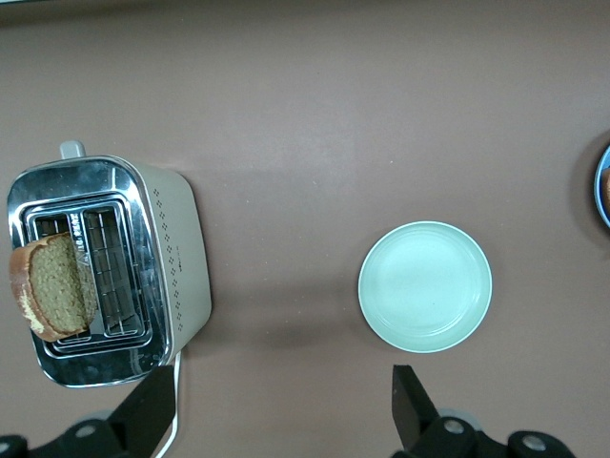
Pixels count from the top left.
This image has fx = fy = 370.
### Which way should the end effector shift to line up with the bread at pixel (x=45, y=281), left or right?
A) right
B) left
B

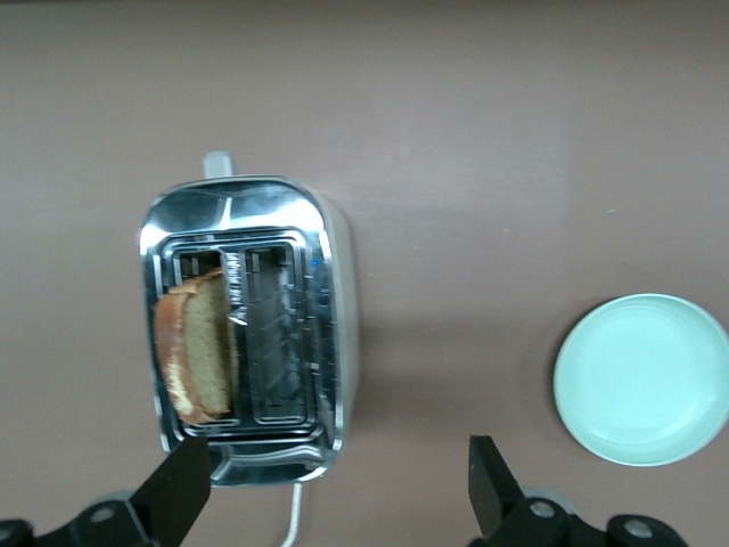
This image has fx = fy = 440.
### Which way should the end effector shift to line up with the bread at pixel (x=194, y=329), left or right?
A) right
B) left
B

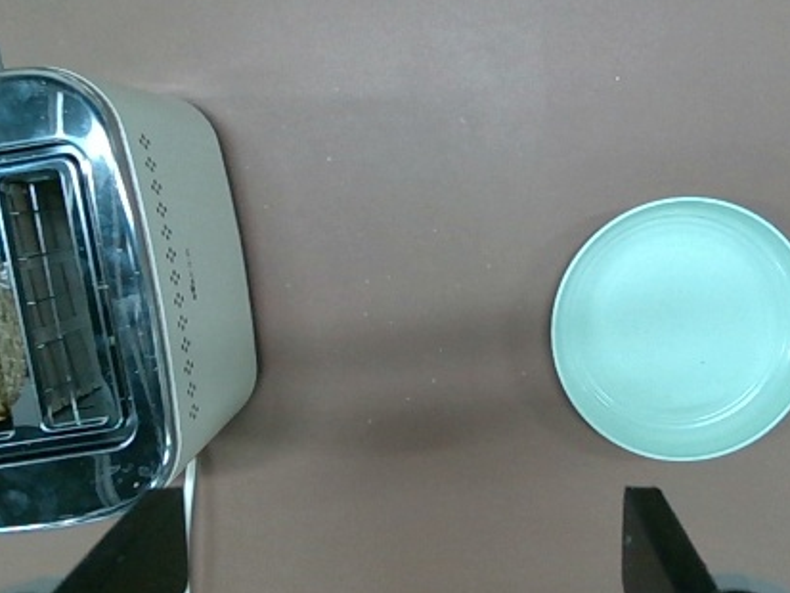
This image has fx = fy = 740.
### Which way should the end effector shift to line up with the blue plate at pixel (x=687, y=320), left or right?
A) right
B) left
A

